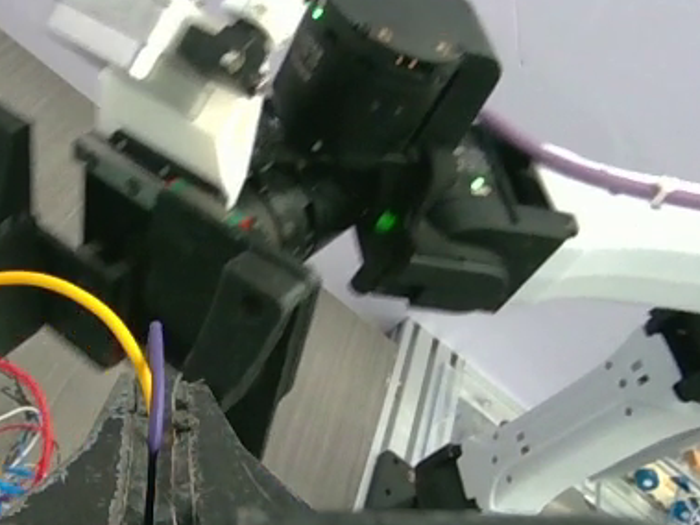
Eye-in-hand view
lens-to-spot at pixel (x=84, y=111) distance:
843 mm
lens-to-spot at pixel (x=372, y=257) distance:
350 mm
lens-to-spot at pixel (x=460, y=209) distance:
339 mm
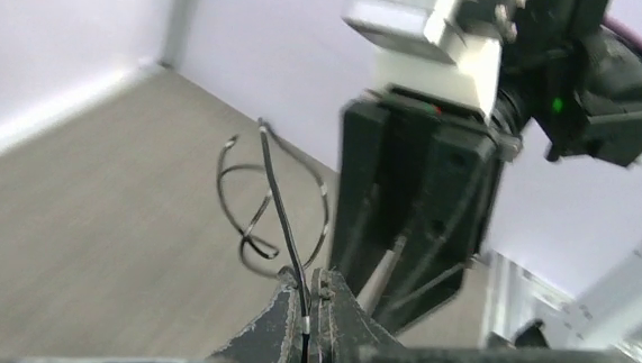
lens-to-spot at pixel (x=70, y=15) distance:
668 mm
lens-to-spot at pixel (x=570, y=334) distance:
552 mm
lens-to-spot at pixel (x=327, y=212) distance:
811 mm
